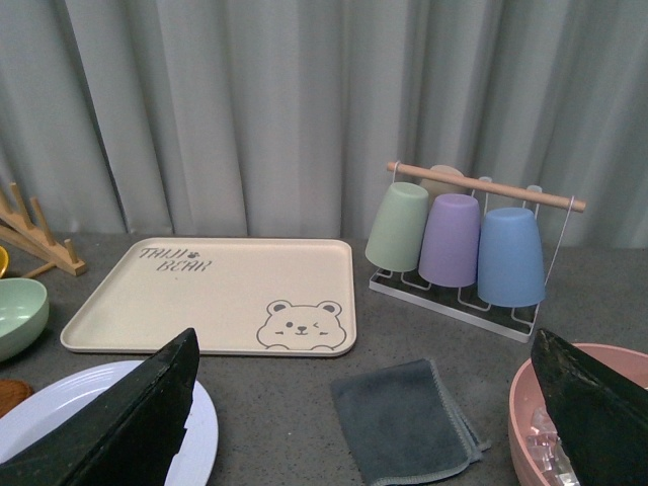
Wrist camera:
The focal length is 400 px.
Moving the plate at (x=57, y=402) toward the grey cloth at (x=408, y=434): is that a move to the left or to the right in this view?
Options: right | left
right

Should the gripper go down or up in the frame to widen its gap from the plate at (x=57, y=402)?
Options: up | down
up

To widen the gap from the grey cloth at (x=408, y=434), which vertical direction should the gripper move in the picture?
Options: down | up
up

